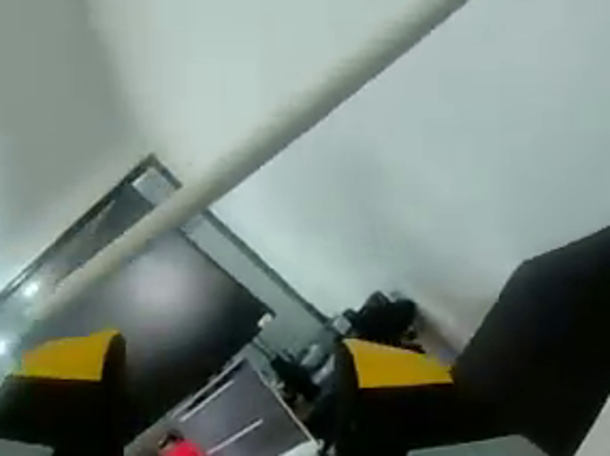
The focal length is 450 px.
Q: Do you think point [79, 167] or point [406, 237] is closer to the camera?
A: point [406, 237]
Q: Is point [352, 254] farther from the camera than point [71, 207]?
A: no
Q: Is point [508, 111] nearer to the camera than point [410, 111], or the other way round?
A: point [508, 111]
Q: Camera-to-point [131, 167] range (metres)? Leave out the unit.
A: 2.85
Q: Q: distance between point [508, 111] and point [410, 111] (metres)? Leave out the unit.
A: 0.23
